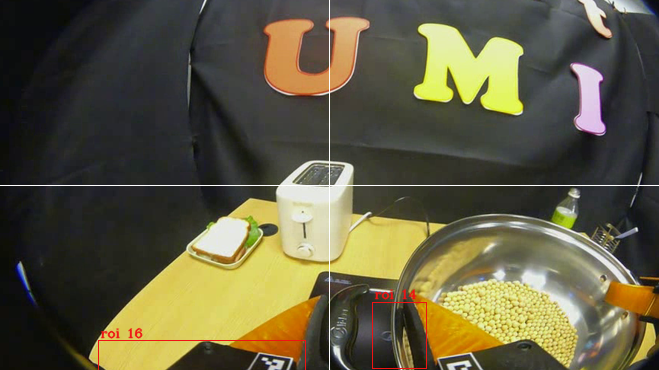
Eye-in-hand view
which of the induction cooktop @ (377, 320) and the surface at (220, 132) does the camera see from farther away I think the surface at (220, 132).
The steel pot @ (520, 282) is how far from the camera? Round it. It's 19 centimeters away.
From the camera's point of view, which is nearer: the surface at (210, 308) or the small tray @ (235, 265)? The surface at (210, 308), it seems.
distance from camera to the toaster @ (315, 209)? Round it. Somewhere near 40 centimeters.
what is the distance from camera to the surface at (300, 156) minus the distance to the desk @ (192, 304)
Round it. Approximately 40 centimeters.
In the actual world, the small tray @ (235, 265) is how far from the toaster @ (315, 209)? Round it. Estimated: 19 centimeters.
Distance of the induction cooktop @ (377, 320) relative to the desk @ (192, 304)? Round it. Looks like 29 centimeters.
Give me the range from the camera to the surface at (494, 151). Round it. Approximately 58 centimeters.
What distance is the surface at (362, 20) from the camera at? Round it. Roughly 53 centimeters.
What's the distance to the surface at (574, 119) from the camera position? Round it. The surface at (574, 119) sits about 44 centimeters away.
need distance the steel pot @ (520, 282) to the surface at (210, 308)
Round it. Roughly 44 centimeters.
